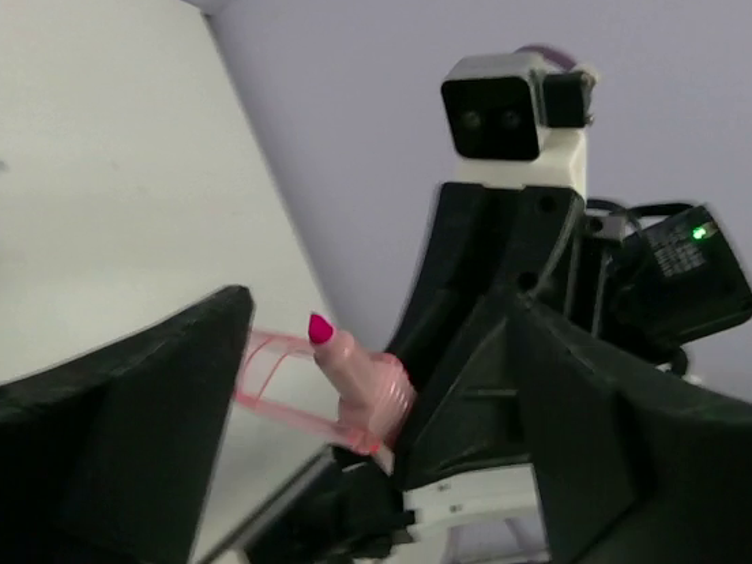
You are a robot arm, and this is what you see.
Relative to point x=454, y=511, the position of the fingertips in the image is higher.
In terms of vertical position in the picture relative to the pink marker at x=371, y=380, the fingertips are further up.
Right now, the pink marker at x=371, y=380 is 22 millimetres from the gripper tips.
